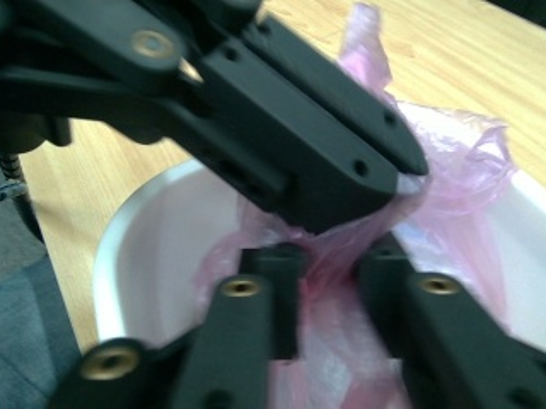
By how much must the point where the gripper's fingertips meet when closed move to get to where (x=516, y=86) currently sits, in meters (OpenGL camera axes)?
(0.249, 0.135, -0.276)

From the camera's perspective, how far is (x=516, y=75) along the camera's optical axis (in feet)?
1.31

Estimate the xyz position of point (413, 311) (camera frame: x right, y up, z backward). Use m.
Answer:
(0.025, -0.019, -0.066)

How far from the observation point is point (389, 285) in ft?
0.26

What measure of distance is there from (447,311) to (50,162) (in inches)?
14.49

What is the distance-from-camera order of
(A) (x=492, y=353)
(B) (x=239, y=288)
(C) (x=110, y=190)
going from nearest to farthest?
(A) (x=492, y=353) → (B) (x=239, y=288) → (C) (x=110, y=190)

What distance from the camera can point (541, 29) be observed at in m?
0.46

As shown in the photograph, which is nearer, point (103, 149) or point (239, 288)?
point (239, 288)

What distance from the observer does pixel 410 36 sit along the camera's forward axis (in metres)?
0.45

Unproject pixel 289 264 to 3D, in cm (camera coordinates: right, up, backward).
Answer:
(0.3, -1.3, -7.8)

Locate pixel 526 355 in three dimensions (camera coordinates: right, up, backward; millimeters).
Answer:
(36, -21, -51)

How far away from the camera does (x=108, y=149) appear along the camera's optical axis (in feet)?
1.15

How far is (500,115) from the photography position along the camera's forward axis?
1.185ft

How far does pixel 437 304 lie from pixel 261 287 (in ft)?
0.10

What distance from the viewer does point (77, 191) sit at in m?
0.32

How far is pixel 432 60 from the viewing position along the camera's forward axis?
0.42 m

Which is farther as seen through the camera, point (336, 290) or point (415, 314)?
point (336, 290)

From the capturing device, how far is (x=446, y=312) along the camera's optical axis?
0.200ft

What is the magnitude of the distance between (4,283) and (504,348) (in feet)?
1.47

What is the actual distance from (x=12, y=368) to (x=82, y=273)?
117 millimetres

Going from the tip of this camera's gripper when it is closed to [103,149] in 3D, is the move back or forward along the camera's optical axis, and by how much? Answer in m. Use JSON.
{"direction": "forward", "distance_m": 0.238}

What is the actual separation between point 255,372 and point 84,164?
339 millimetres

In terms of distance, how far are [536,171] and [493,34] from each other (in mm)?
231

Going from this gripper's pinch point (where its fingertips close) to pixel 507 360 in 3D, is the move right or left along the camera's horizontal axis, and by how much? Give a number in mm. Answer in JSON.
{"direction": "right", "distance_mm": 20}

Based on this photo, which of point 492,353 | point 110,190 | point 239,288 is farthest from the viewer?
point 110,190

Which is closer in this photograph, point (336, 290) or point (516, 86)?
point (336, 290)

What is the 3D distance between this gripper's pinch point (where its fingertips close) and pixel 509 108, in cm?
35.8
